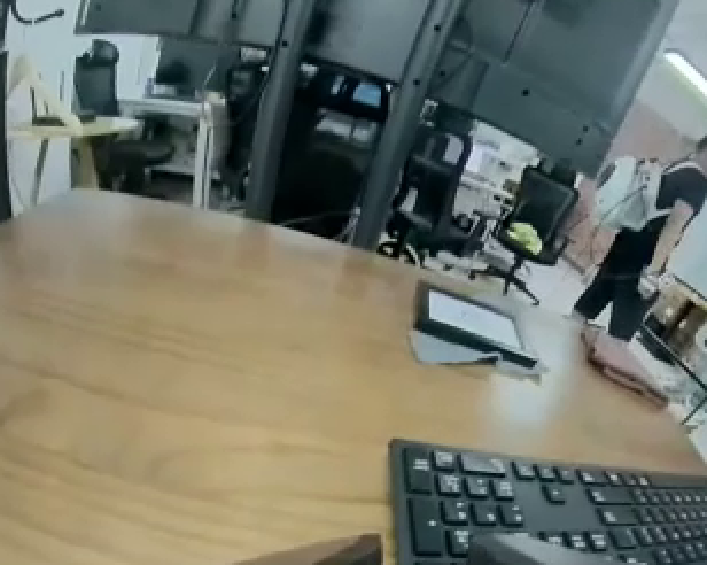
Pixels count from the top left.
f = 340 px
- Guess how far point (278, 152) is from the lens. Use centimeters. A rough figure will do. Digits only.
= 61
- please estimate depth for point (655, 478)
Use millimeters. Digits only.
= 201
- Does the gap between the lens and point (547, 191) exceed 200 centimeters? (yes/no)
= Yes.
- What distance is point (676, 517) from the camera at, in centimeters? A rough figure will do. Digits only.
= 17
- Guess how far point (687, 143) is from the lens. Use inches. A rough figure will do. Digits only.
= 115
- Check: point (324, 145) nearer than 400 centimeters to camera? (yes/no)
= Yes.
